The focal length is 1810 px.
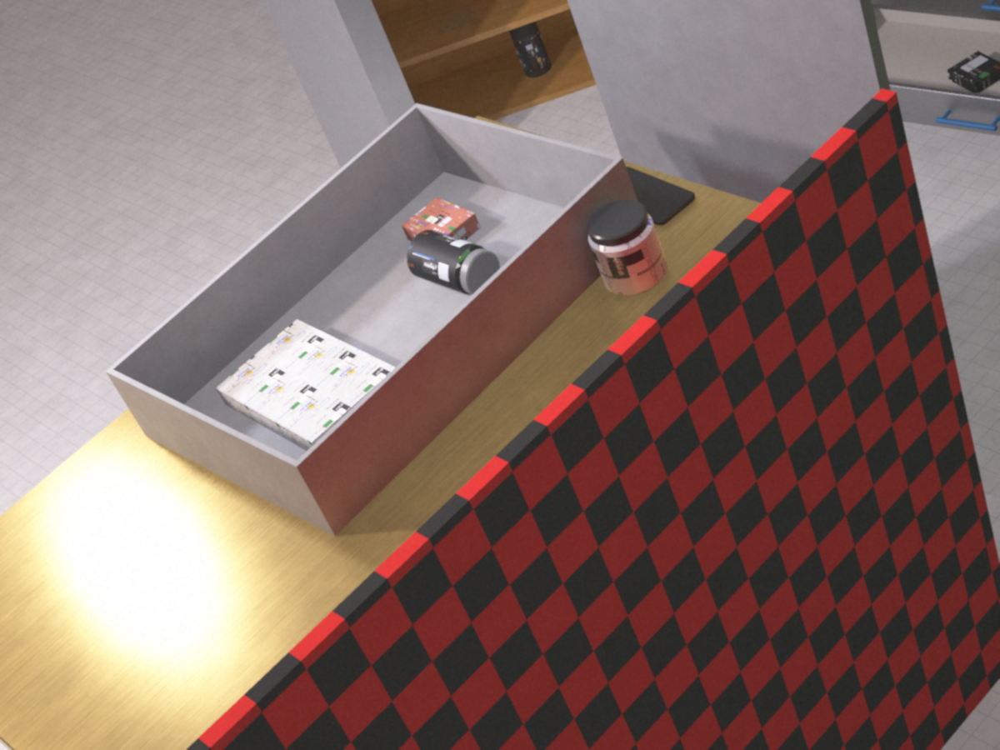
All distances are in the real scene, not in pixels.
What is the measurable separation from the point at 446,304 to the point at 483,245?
0.397ft

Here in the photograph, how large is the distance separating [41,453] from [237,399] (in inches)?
63.83

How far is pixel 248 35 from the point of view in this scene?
4.972 metres

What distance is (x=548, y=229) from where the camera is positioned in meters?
2.261

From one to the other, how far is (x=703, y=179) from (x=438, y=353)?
2.764 ft

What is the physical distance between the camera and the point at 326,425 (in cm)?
225.4

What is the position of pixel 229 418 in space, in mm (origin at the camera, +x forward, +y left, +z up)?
(2380, 355, -57)

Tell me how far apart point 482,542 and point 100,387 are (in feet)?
7.590

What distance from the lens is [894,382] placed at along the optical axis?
2224 millimetres

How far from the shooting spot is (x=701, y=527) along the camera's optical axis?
2.046 meters

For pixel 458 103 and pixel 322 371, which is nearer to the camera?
pixel 322 371

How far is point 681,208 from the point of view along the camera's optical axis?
94.37 inches

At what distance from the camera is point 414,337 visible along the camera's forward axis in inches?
93.75

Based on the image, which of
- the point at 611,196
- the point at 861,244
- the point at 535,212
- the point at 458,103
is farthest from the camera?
the point at 458,103

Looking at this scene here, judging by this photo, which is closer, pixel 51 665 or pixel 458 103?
pixel 51 665

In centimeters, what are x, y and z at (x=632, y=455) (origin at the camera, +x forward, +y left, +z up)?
(192.4, -14.1, -8.5)

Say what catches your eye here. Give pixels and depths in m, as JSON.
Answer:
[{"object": "box", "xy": [442, 221], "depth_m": 2.509}]

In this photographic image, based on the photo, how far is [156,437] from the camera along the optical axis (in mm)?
2385
